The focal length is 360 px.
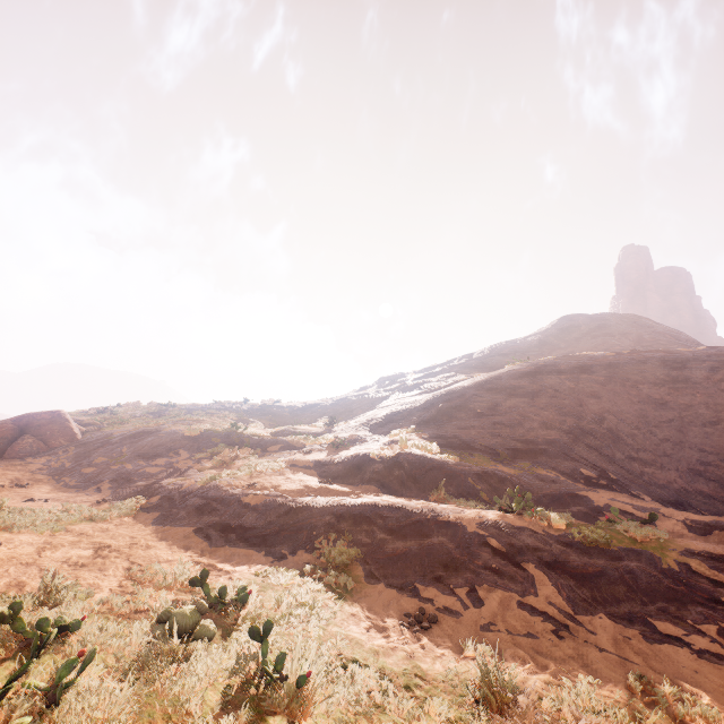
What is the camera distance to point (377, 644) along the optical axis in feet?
13.9

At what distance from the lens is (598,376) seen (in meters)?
15.7

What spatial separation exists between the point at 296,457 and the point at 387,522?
659 cm

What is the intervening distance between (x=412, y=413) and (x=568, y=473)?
748 centimetres

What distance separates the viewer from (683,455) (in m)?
12.2

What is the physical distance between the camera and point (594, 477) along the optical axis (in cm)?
1041

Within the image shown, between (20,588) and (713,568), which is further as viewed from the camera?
(713,568)

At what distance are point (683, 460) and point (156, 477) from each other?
17.7m

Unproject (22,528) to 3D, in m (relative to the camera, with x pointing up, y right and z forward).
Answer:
(-3.38, -6.89, 7.33)

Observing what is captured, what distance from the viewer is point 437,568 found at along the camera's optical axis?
5891 mm

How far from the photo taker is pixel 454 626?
470 centimetres

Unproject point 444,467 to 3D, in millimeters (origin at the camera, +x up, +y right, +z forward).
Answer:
(-2956, 2292, 10117)

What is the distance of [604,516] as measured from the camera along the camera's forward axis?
823cm

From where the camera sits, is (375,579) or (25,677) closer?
(25,677)

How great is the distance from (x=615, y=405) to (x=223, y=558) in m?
14.6

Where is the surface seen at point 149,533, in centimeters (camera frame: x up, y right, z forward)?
(-381, -471, 805)

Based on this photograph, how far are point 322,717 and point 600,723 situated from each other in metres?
2.41

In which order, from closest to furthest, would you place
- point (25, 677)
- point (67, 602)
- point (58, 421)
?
point (25, 677), point (67, 602), point (58, 421)

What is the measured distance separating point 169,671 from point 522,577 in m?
4.80

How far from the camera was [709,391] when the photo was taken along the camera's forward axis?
543 inches

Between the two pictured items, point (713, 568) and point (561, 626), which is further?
point (713, 568)

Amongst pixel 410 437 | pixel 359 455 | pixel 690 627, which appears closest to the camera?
pixel 690 627

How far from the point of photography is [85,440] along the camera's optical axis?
1817 centimetres
